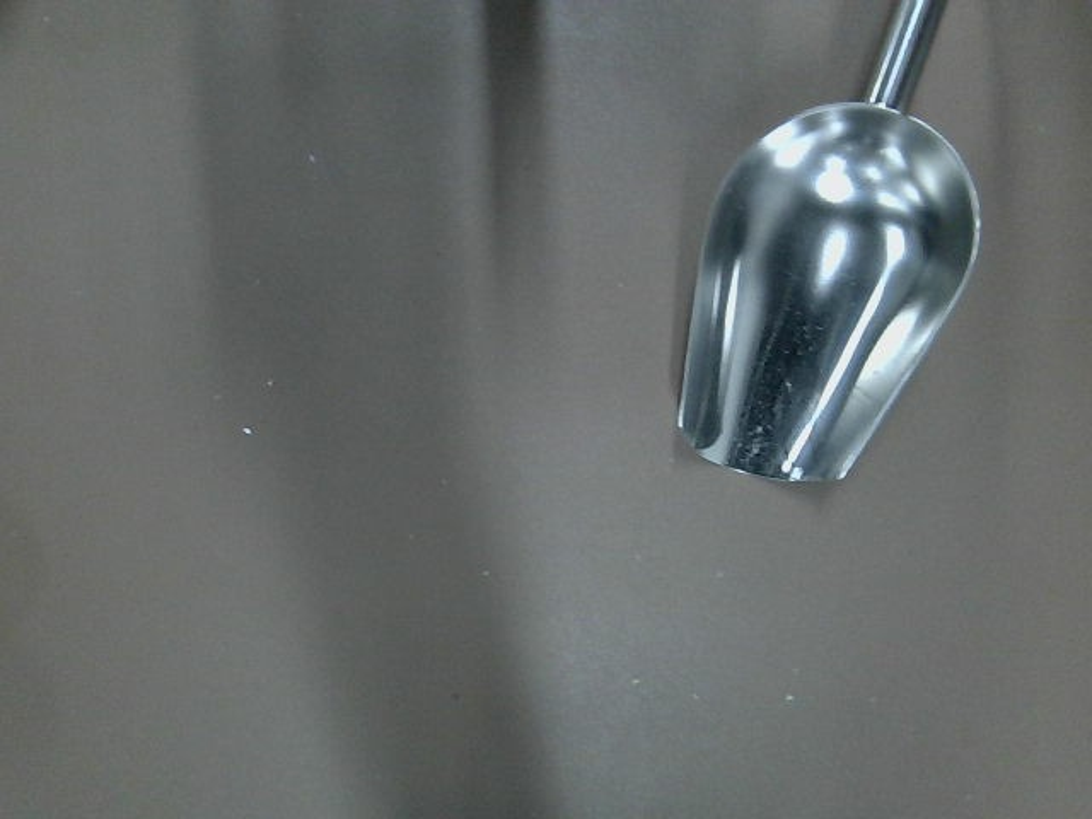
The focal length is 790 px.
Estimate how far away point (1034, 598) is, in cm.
33.9
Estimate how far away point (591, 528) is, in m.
0.342
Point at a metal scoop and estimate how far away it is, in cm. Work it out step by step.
Pixel: (843, 239)
Opposite edges: (723, 190), (960, 285)
Apparent span = √((960 − 723)² + (285 − 190)²) = 255 px
Real span ≈ 9.6 cm
Distance = focal length × real span / apparent span = 790 × 9.6 / 255 = 29.7 cm
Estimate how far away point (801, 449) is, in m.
0.320
